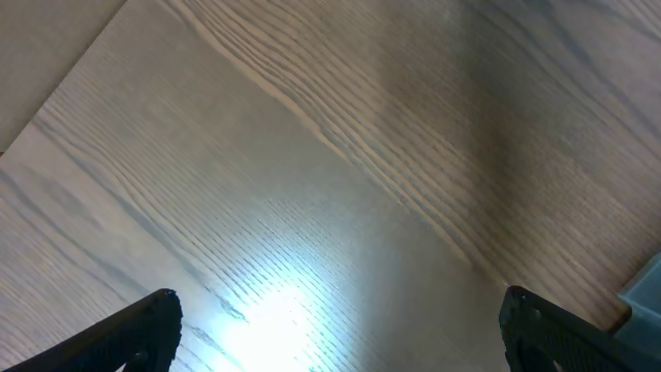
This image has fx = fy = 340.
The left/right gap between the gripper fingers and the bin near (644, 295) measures 297 mm right.
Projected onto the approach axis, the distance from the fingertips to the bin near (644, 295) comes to 170 mm.
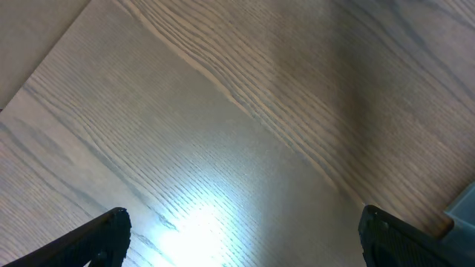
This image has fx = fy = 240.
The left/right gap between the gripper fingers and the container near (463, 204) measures 298 mm right.
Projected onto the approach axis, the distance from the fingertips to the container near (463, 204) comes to 175 mm.
